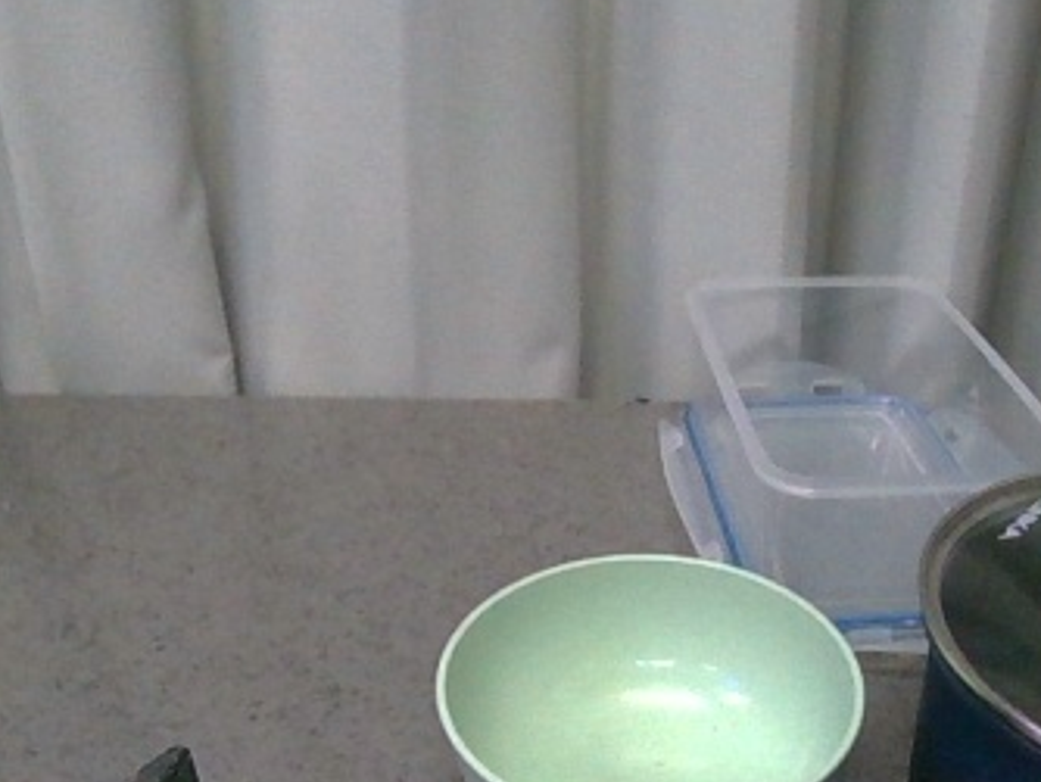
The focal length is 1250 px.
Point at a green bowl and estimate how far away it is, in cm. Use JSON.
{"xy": [646, 711], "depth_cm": 45.6}
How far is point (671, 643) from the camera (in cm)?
46.0
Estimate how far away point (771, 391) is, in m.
0.707
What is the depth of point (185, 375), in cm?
70.2
